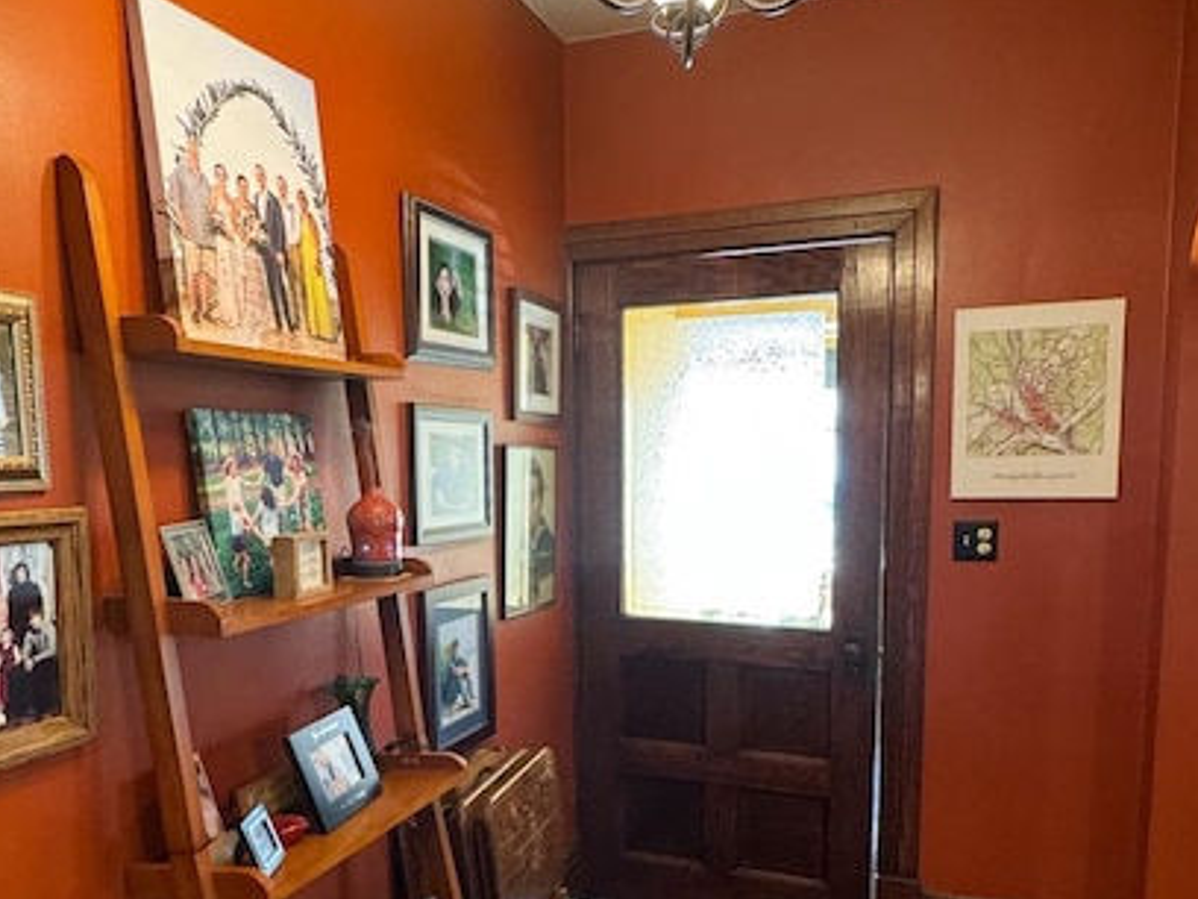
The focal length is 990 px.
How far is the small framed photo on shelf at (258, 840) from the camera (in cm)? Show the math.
Edge pixels: (246, 809), (273, 877)
Real span ≈ 11.3 cm
Apparent span = √((273 − 246)² + (877 − 809)²) = 73 px
Distance = focal length × real span ÷ apparent span = 990 × 11.3 ÷ 73 = 153.2 cm
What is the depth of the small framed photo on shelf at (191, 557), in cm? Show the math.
Edge pixels: (181, 522), (208, 603)
Real span ≈ 13.5 cm
Apparent span = √((208 − 181)² + (603 − 522)²) = 85 px
Distance = focal length × real span ÷ apparent span = 990 × 13.5 ÷ 85 = 157.2 cm
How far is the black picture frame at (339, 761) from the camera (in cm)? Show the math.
Edge pixels: (314, 719), (354, 816)
Real span ≈ 18.9 cm
Apparent span = √((354 − 314)² + (816 − 719)²) = 105 px
Distance = focal length × real span ÷ apparent span = 990 × 18.9 ÷ 105 = 178.2 cm
